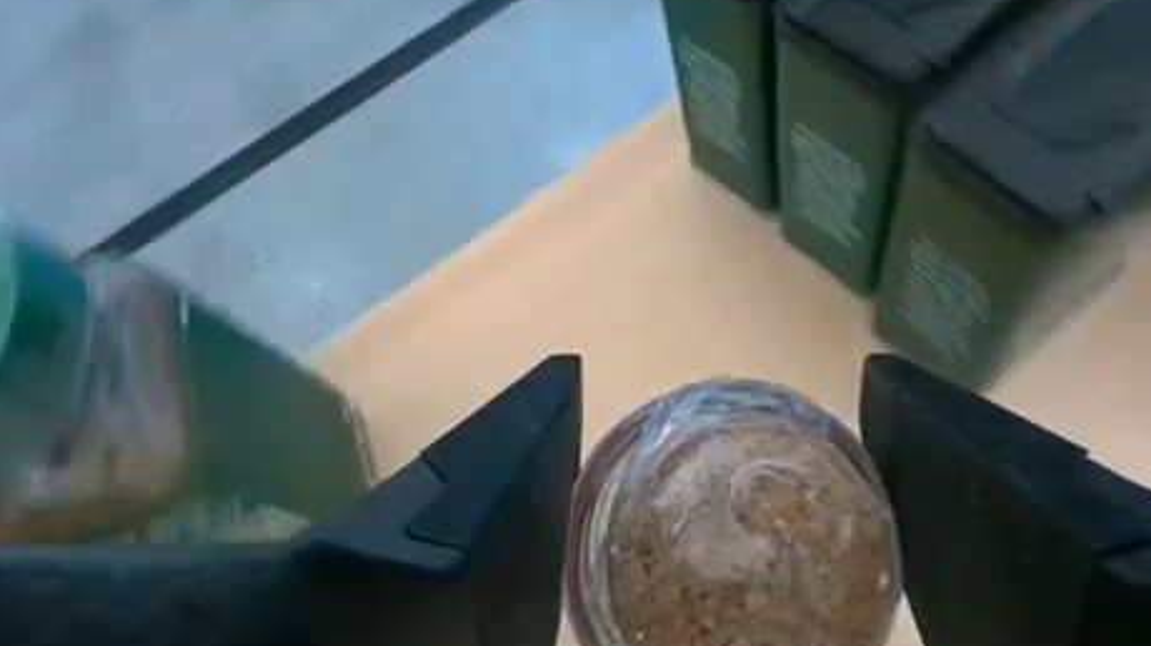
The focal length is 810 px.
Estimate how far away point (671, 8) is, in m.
0.165
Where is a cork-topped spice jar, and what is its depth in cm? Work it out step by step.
Pixel: (734, 579)
Endpoints: (569, 542), (897, 542)
Span in the image = 897 - 569 = 328 px
Real span: about 3.5 cm
Distance from the camera = focal length * real span / span in the image = 810 * 3.5 / 328 = 8.6 cm
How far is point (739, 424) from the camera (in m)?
0.090
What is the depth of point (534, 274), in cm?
21.5
